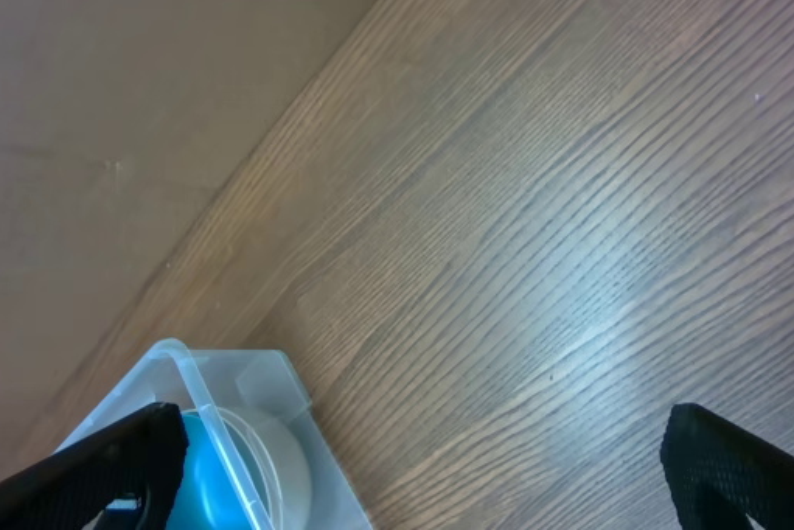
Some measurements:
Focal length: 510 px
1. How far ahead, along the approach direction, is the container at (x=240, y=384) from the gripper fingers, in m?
0.320 meters.
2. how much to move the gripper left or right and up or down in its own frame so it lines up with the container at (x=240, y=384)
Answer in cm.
Left by 17.5 centimeters and down by 25.5 centimeters.
